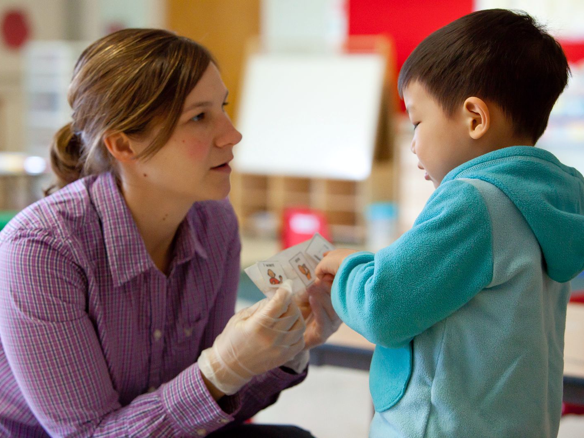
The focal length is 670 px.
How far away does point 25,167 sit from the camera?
5.42m

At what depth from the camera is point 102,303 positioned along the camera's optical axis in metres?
1.33

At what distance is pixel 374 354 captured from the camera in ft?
3.77

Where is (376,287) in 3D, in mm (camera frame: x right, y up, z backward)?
(119, -96, -952)

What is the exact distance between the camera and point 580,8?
19.6 ft

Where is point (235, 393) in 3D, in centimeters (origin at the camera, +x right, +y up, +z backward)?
(-11, -34, -129)

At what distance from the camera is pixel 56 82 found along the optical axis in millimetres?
7086

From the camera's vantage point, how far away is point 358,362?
160cm

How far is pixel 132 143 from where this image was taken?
1369 mm

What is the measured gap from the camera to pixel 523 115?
1.04m

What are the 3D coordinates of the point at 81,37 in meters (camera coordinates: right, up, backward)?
(-2.47, 2.13, -7.89)

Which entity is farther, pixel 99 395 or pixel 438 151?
pixel 99 395

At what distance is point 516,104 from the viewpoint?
1.02m

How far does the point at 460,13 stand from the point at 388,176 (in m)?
1.66

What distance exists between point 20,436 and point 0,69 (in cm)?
691

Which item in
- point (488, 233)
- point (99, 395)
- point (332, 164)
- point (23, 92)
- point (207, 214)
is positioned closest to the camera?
point (488, 233)

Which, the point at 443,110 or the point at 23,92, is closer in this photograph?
the point at 443,110

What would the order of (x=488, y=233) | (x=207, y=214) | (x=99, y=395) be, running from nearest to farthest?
1. (x=488, y=233)
2. (x=99, y=395)
3. (x=207, y=214)

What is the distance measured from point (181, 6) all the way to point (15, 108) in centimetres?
223

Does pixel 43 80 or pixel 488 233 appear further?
pixel 43 80

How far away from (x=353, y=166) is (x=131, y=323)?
4.92m

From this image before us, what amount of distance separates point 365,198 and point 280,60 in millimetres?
1594

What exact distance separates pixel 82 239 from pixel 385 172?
5.44 metres
